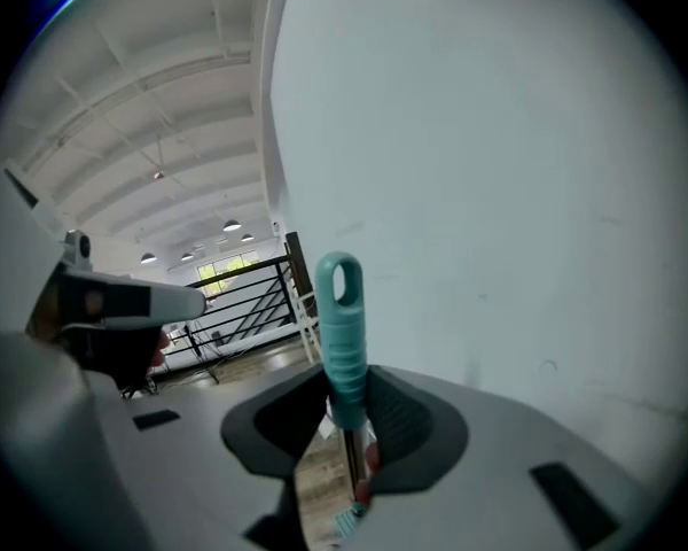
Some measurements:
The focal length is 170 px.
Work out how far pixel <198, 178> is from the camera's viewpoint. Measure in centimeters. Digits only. 320.6
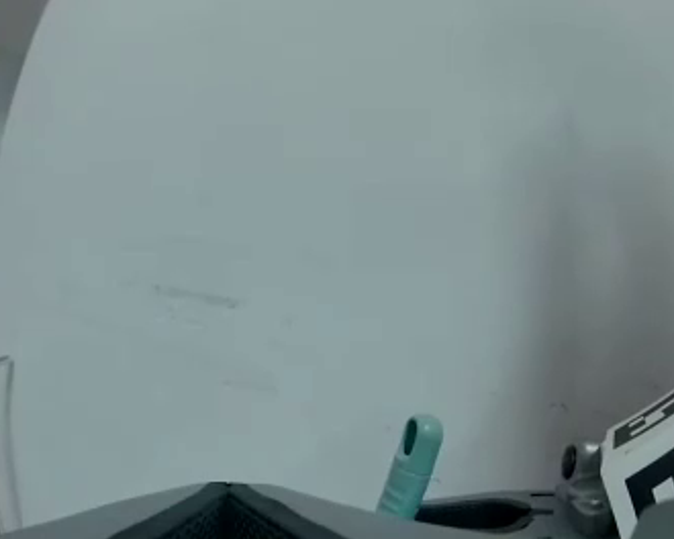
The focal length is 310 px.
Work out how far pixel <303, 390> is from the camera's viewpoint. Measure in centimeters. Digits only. 33.7
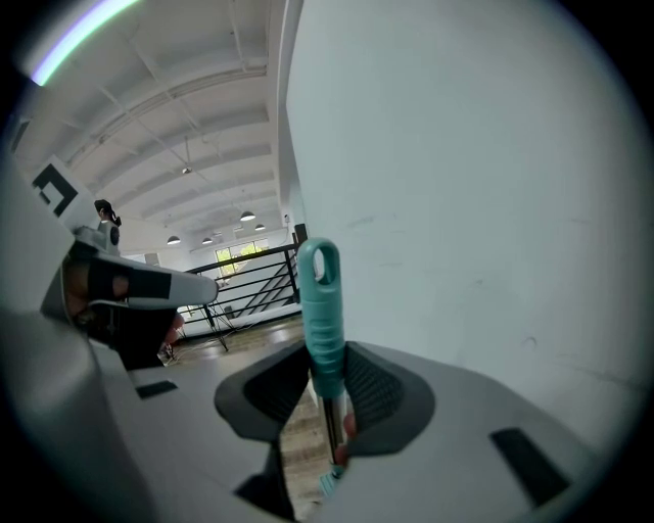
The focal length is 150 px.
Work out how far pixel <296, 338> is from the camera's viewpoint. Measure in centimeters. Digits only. 153.0
